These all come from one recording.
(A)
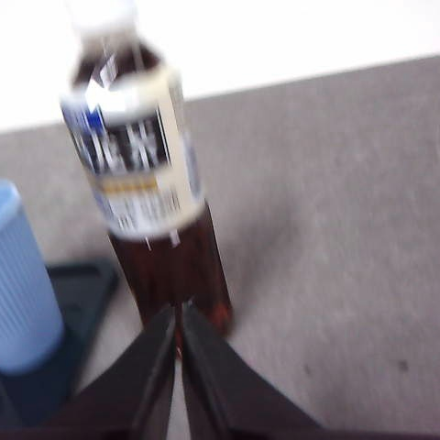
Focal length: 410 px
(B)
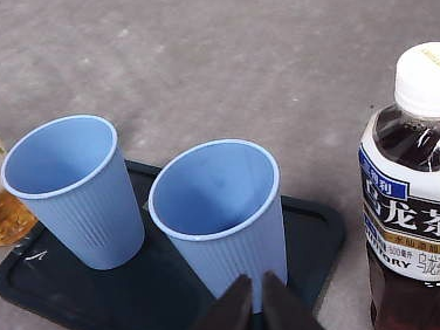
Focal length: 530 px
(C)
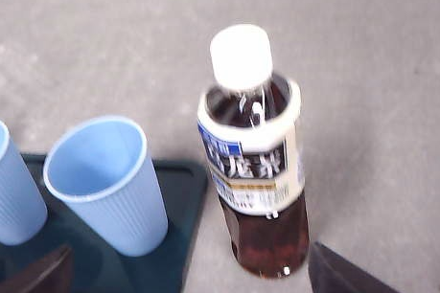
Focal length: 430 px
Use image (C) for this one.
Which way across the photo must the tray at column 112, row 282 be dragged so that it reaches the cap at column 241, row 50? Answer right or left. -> Right
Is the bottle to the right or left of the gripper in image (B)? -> Right
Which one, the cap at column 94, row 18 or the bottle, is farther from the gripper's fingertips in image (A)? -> The cap
